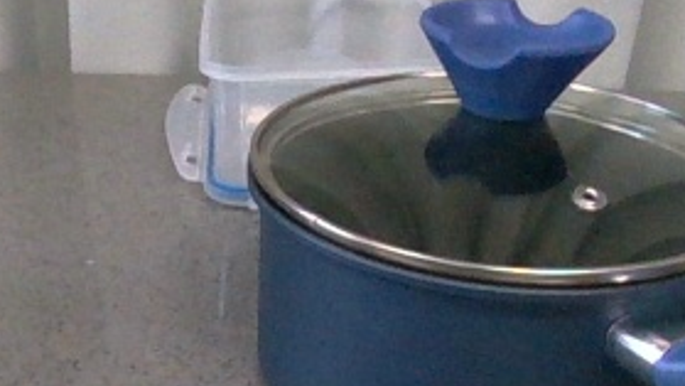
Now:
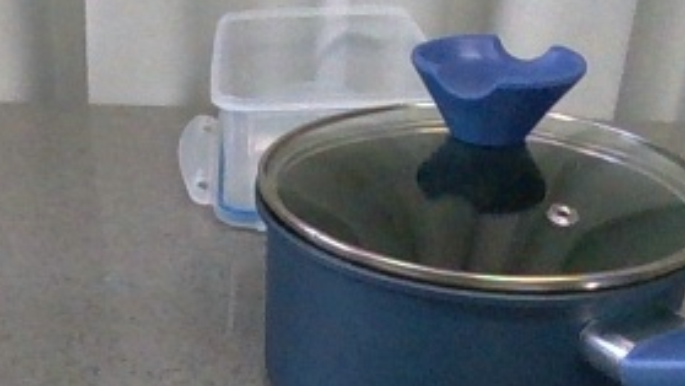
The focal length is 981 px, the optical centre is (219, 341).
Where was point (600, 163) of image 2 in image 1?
[626, 139]
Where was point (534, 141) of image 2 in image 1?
[554, 115]
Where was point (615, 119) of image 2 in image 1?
[628, 87]
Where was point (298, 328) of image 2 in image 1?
[294, 321]
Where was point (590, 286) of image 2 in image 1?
[620, 279]
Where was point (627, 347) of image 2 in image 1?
[661, 347]
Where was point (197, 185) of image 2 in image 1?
[186, 160]
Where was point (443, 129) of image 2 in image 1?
[453, 100]
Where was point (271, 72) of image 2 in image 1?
[263, 38]
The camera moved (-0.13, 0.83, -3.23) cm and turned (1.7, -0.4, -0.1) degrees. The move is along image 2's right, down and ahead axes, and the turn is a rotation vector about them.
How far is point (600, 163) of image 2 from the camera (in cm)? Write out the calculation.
In image 1: (626, 139)
Lens distortion: small
Without the rotation = (626, 139) rotated by (-1.7, 0.4, 0.1) degrees = (632, 169)
Disparity in x = 632 − 600 = 32 px
Pixels from centre = 632 − 219 = 413 px
Depth = (focal length × move right − pixels from centre × move ahead) ÷ disparity = (981 × (-0.13) − 413 × (-3.23)) ÷ 32 = (-127.53 − (-1333.99)) ÷ 32 = 1206.46 ÷ 32 = 37.7 cm
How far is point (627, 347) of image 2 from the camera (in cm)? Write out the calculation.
In image 1: (661, 347)
Lens distortion: small
Without the rotation = (661, 347) rotated by (-1.7, 0.4, 0.1) degrees = (670, 377)
Disparity in x = 670 − 627 = 43 px
Pixels from centre = 670 − 219 = 451 px
Depth = (focal length × move right − pixels from centre × move ahead) ÷ disparity = (981 × (-0.13) − 451 × (-3.23)) ÷ 43 = (-127.53 − (-1456.73)) ÷ 43 = 1329.2 ÷ 43 = 30.9 cm
